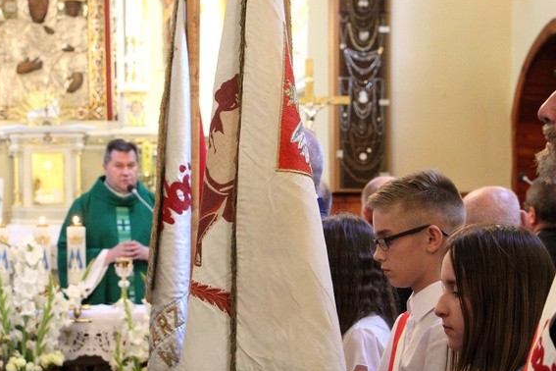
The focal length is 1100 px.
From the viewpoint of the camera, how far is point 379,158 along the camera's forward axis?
28.5 ft

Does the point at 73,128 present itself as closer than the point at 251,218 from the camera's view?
No

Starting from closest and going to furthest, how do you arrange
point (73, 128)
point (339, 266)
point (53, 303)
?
point (339, 266) < point (53, 303) < point (73, 128)

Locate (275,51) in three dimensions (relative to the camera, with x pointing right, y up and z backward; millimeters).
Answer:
(-7, 330, -2715)

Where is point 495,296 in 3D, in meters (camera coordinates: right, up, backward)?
(0.45, -0.23, -2.29)

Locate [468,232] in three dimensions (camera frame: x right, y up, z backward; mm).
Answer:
(410, -100, -2371)

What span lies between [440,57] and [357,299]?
581 centimetres

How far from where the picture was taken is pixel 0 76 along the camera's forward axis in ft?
42.5

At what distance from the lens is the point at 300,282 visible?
2548 millimetres

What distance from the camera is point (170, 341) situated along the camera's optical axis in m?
3.51

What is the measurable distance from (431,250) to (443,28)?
19.9 feet

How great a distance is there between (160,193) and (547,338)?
233 cm

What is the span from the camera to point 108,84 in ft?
42.9

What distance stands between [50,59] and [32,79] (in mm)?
332

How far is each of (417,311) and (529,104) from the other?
232 inches

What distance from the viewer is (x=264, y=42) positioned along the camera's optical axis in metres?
2.72

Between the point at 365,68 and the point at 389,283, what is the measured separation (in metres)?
5.62

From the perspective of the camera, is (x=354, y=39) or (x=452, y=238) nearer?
(x=452, y=238)

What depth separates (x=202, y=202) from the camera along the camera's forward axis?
2813mm

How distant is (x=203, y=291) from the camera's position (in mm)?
2709

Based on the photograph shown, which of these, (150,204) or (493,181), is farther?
(493,181)

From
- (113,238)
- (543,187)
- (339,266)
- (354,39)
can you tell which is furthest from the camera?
(354,39)

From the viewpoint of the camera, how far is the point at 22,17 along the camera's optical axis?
1308cm
